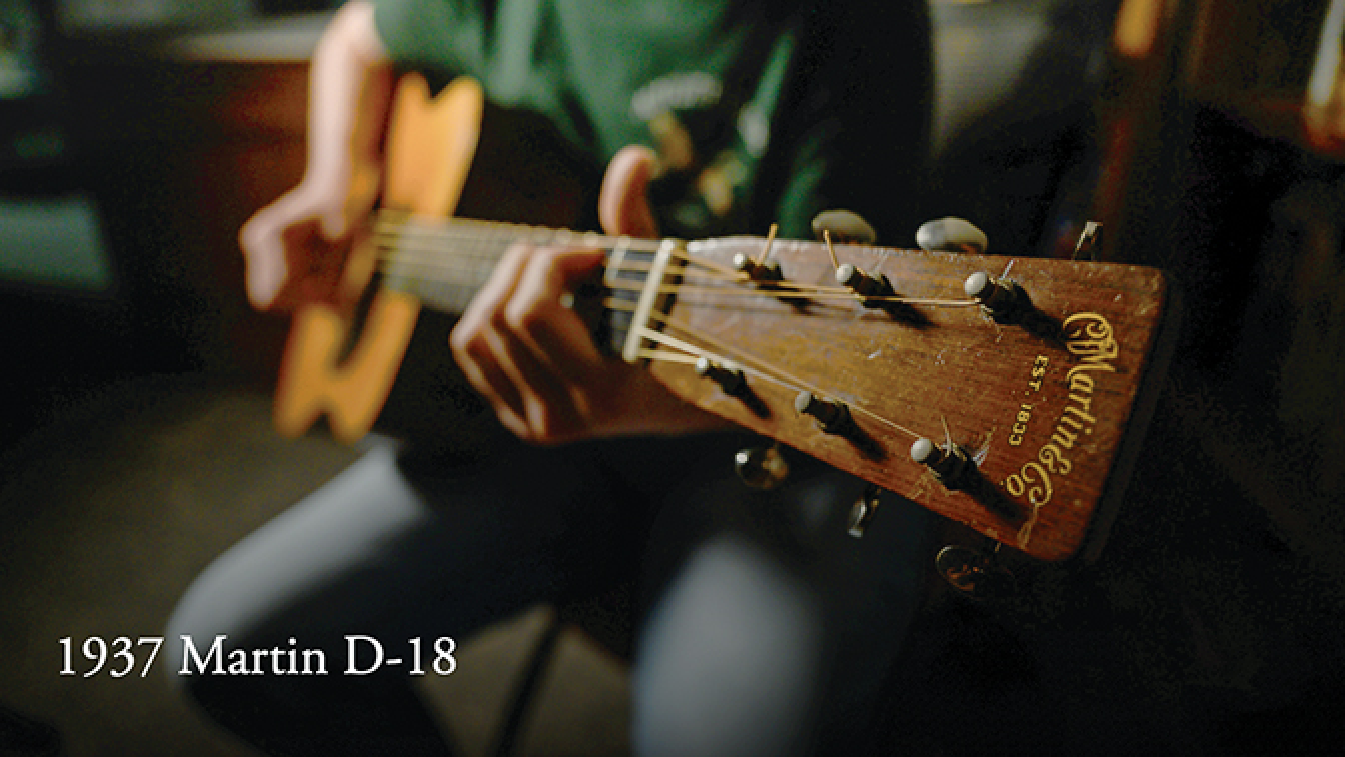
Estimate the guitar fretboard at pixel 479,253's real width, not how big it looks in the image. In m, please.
0.05 m.
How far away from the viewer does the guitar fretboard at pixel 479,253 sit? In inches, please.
14 in.
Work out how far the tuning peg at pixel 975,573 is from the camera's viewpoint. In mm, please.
199 mm.
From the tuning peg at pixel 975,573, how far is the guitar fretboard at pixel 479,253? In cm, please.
27 cm.
